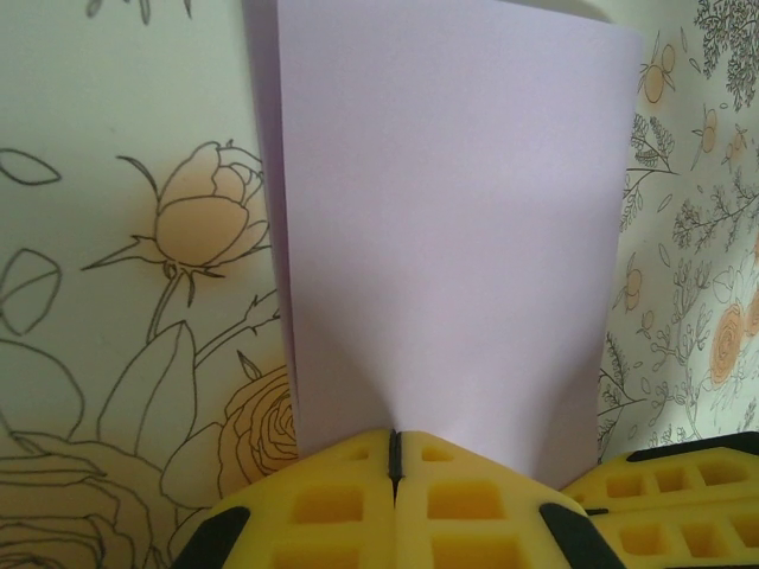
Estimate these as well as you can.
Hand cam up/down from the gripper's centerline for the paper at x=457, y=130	Up
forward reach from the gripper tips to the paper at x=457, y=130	2.6 cm
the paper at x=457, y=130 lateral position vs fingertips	Right by 1.3 cm
